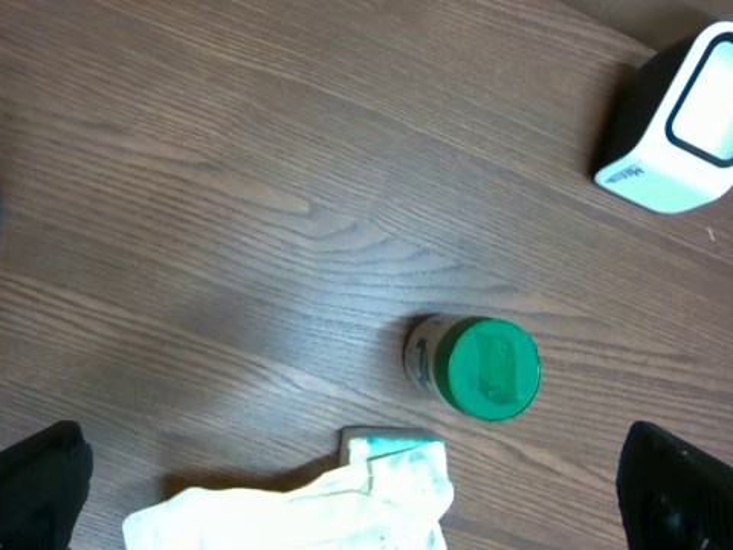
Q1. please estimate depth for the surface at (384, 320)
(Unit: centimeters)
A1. approx. 39.1 centimeters

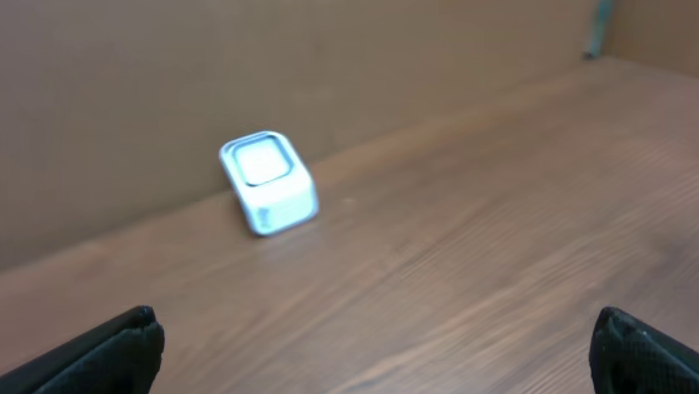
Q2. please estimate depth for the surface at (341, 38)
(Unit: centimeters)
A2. approx. 61.0 centimeters

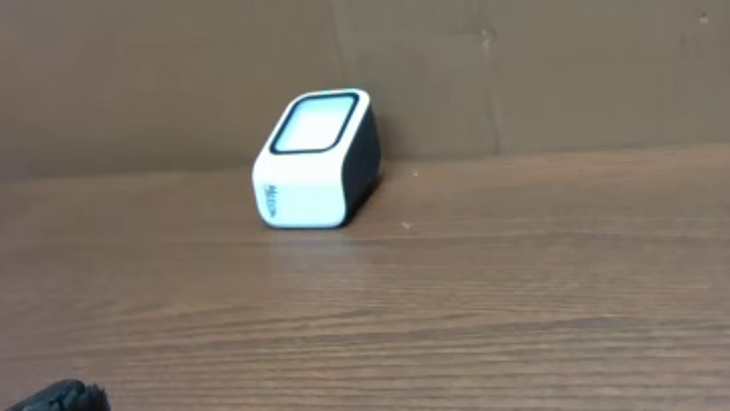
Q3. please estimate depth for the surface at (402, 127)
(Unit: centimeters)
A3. approx. 67.7 centimeters

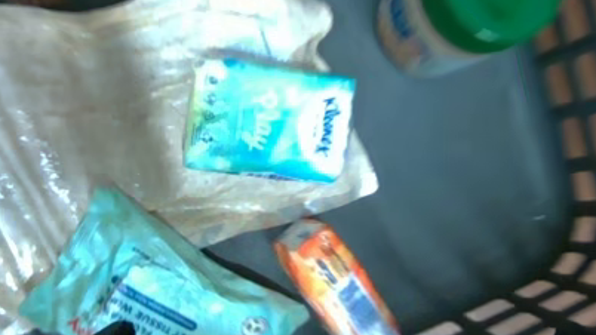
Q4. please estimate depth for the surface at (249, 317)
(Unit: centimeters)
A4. approx. 25.1 centimeters

